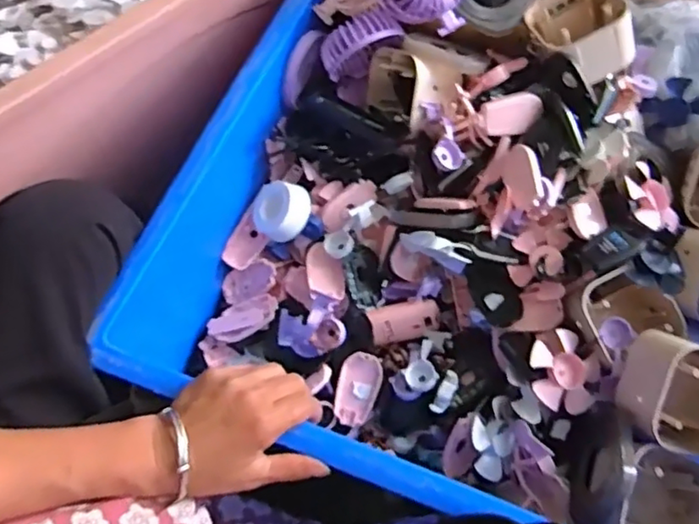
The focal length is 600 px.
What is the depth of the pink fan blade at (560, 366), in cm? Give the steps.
Edges: (568, 329), (568, 414)
Actual span ≈ 7.6 cm
Apparent span = 414 − 329 = 85 px
Distance from the camera = focal length × actual span ÷ apparent span = 600 × 7.6 ÷ 85 = 53.6 cm
